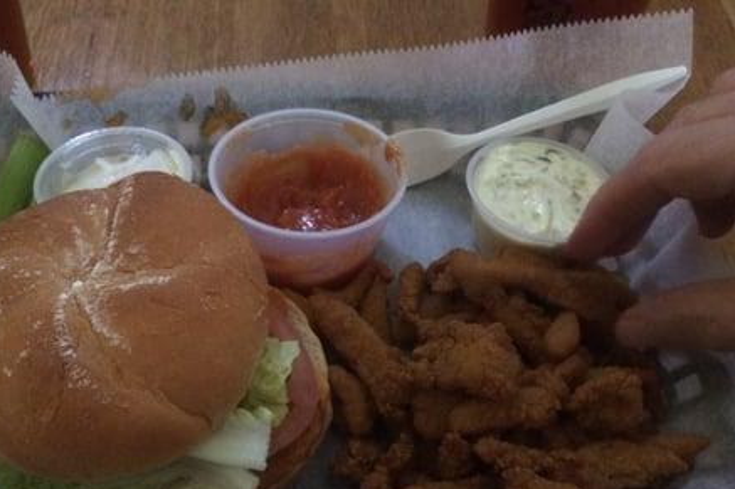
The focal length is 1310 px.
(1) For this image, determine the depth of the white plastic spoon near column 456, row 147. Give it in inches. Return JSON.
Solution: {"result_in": 22.8}
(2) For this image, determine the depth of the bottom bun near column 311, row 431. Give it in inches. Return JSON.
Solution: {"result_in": 18.1}
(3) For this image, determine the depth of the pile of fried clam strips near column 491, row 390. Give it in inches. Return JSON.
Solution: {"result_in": 18.3}
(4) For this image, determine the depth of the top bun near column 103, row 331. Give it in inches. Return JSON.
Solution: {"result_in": 16.6}
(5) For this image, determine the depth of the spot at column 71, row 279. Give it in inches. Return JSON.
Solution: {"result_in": 17.1}
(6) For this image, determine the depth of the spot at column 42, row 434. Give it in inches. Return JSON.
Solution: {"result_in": 16.4}
